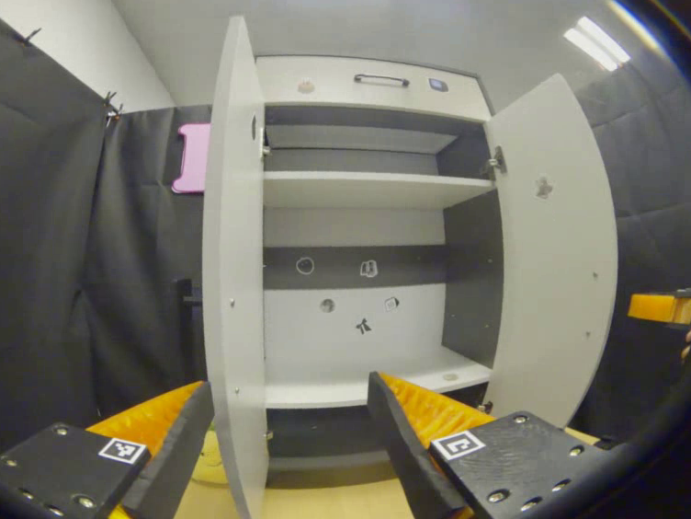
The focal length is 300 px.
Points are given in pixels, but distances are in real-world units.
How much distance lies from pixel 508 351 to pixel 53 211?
1459 mm

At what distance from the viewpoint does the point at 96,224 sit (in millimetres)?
723

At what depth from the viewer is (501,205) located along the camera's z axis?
609mm

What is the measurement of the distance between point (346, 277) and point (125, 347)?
759 millimetres

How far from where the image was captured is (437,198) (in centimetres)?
71.9

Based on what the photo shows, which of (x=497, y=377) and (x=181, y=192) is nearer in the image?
(x=497, y=377)

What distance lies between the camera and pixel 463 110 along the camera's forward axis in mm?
598

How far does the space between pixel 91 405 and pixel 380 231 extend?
117.3cm

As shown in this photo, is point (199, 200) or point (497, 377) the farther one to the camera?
point (199, 200)

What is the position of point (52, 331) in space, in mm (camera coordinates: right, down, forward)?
(-934, 315, 576)

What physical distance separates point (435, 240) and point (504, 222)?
276 millimetres

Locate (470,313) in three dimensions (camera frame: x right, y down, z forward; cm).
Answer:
(34.0, 16.6, 73.3)

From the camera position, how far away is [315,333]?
0.769 meters

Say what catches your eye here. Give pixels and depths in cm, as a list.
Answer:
- cabinet [362, 178]: 55.5 cm

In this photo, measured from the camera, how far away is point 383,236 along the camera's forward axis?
82.4 centimetres

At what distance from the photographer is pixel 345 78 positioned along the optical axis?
53.2cm

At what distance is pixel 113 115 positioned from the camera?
795mm

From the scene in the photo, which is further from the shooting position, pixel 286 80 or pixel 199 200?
pixel 199 200
